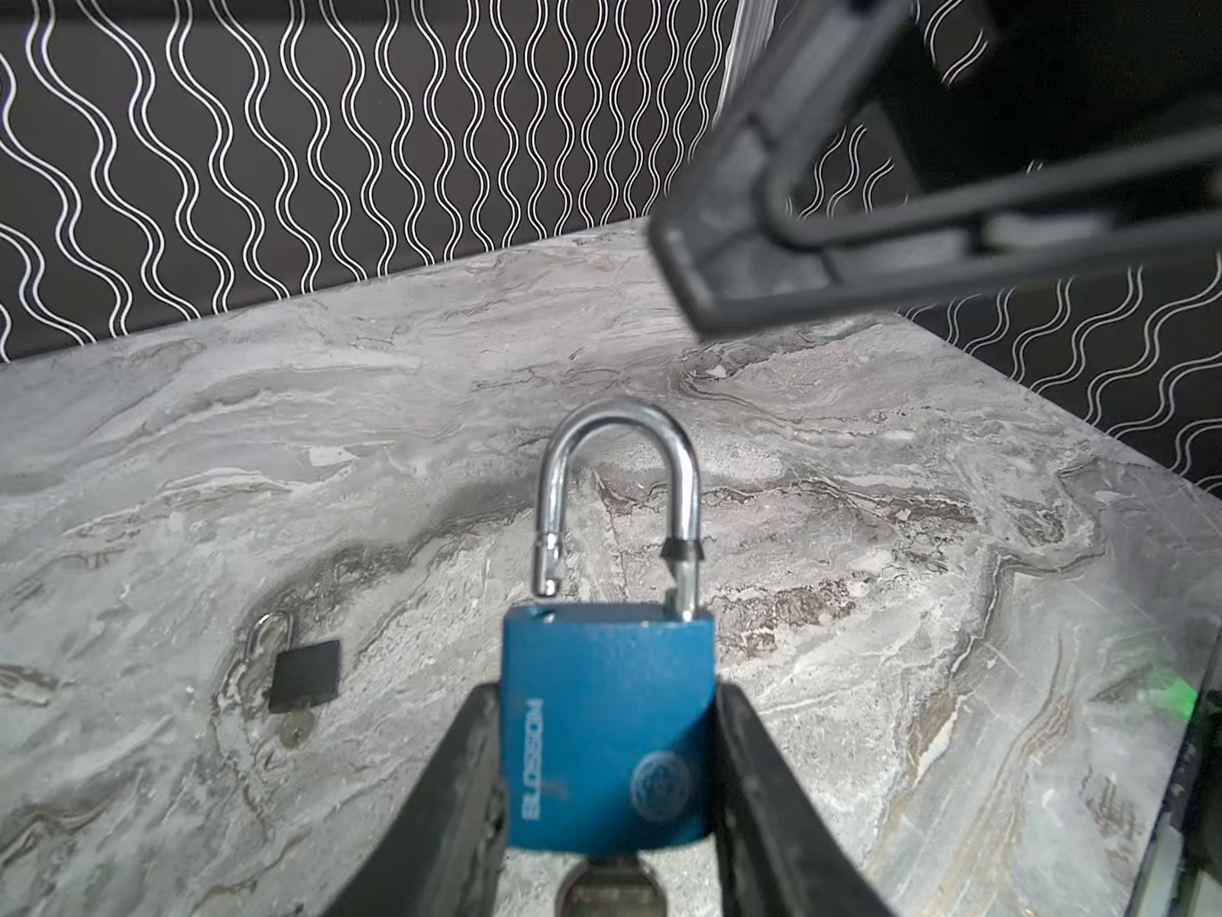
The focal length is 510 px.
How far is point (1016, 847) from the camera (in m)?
0.268
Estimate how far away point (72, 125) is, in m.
0.401
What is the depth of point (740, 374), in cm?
52.2
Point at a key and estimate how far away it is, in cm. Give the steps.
Pixel: (610, 889)
Edges: (560, 886), (661, 886)
Span in the image = 661 - 560 = 101 px
Physical span ≈ 1.7 cm
Depth = focal length * physical span / span in the image = 510 * 1.7 / 101 = 8.6 cm
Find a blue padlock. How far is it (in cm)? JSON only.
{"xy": [606, 763], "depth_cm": 8.4}
